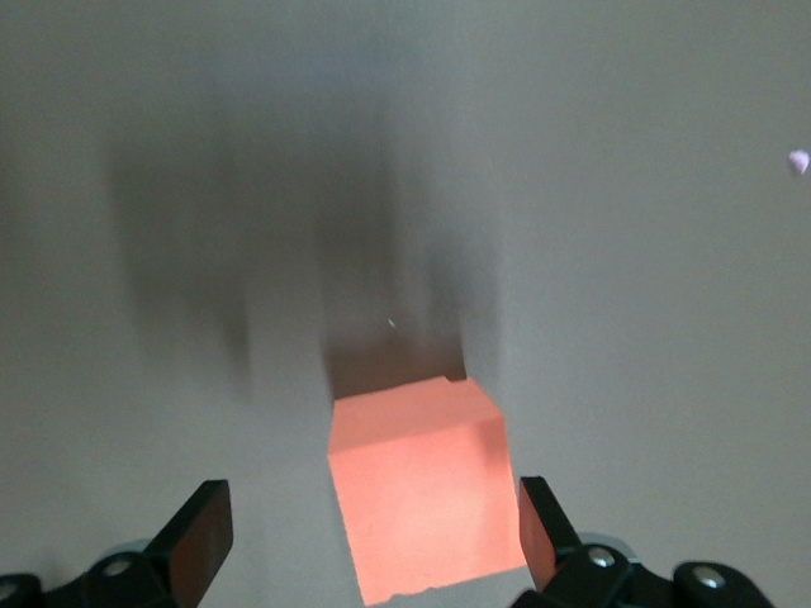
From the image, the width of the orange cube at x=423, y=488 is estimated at 6.3 centimeters.
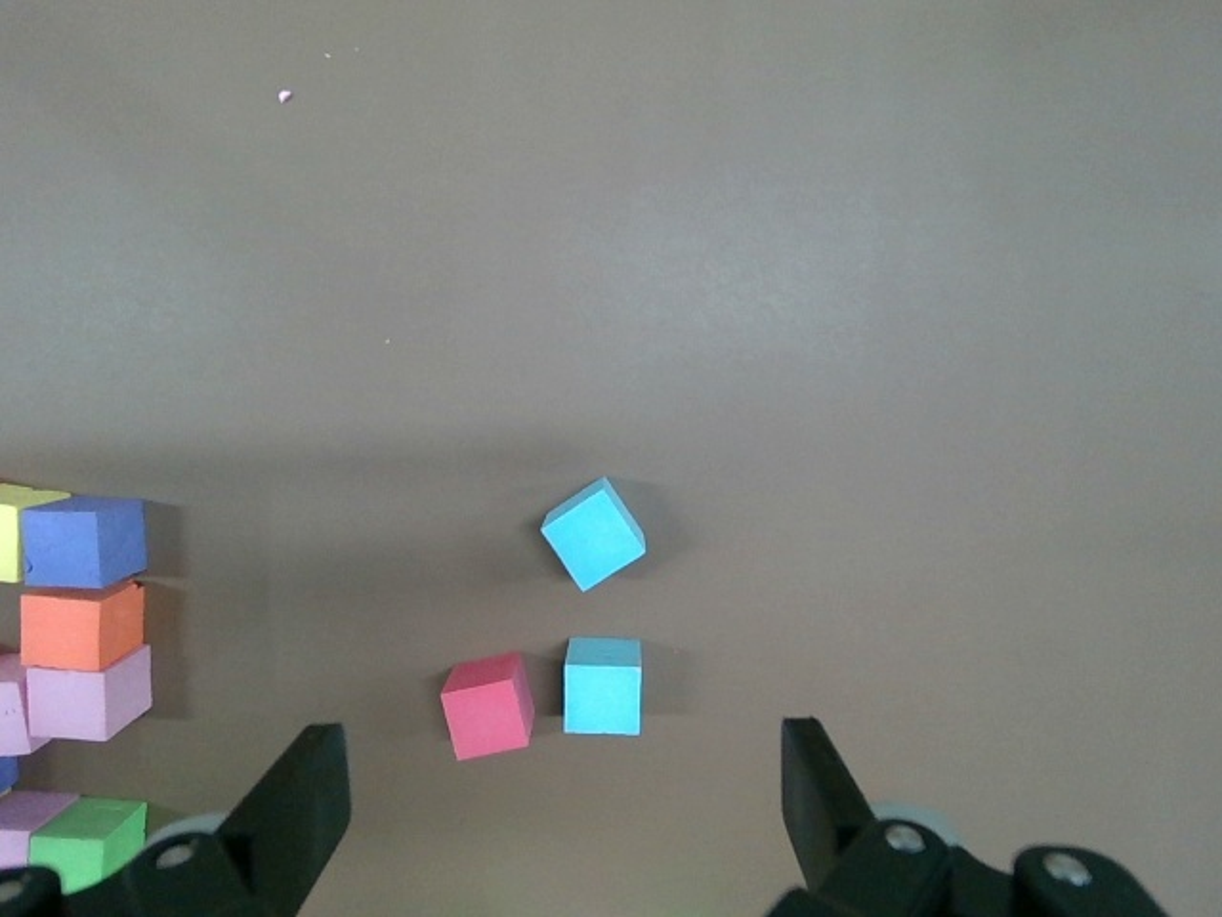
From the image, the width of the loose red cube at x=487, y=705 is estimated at 7.0 centimeters.
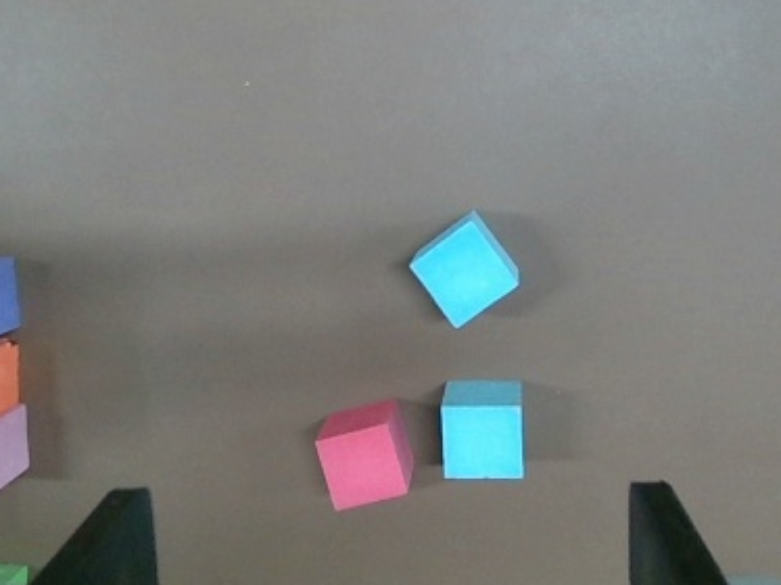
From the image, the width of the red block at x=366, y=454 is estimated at 7.3 centimeters.
